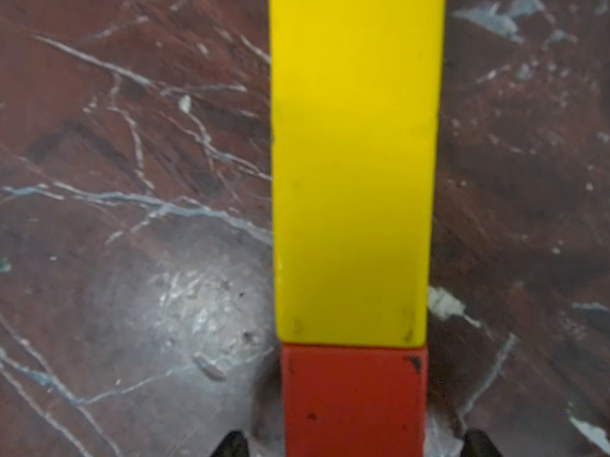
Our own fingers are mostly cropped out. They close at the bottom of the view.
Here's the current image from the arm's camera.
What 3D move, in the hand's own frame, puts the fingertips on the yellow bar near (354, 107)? left: 0 cm; up: 7 cm; forward: 1 cm
